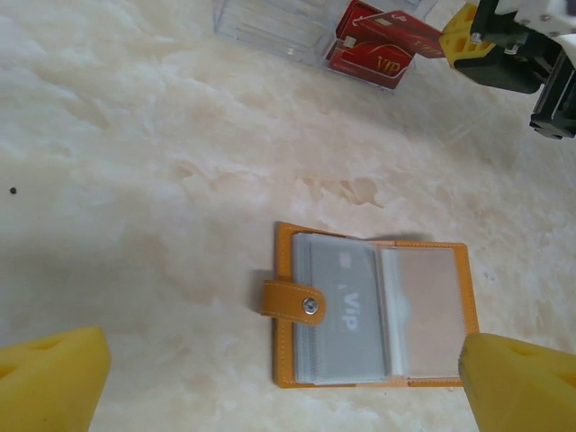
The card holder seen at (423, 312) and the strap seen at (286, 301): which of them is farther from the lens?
The card holder
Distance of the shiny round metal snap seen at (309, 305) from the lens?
Around 8.0 in
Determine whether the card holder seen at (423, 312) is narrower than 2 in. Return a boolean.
False
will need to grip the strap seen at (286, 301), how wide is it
Around 0.8 in
